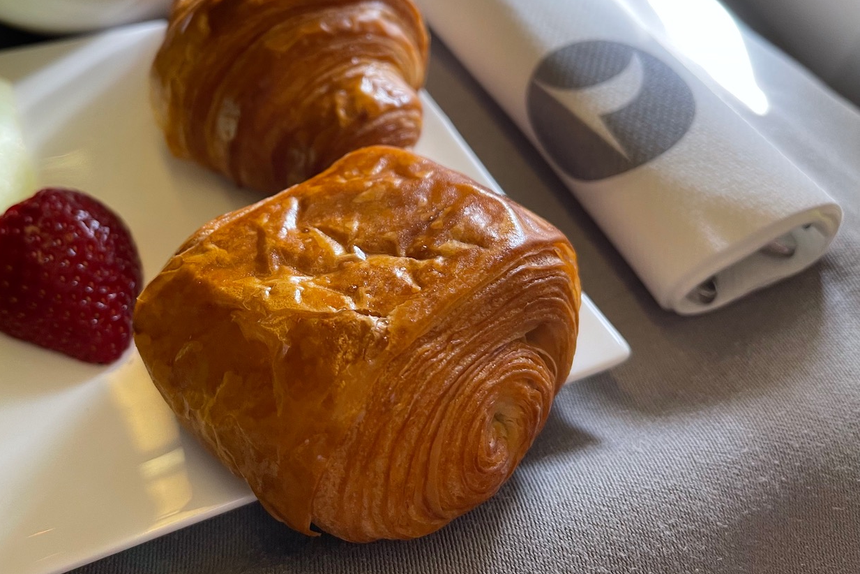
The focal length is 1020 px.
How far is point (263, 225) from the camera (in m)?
0.198
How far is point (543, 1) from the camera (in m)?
0.272
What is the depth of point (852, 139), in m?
0.261
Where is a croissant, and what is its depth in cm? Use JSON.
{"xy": [366, 341], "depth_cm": 17.8}
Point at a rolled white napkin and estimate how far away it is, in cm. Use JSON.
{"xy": [598, 61], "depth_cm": 25.6}
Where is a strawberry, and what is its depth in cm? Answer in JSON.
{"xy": [58, 274], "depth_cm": 21.5}
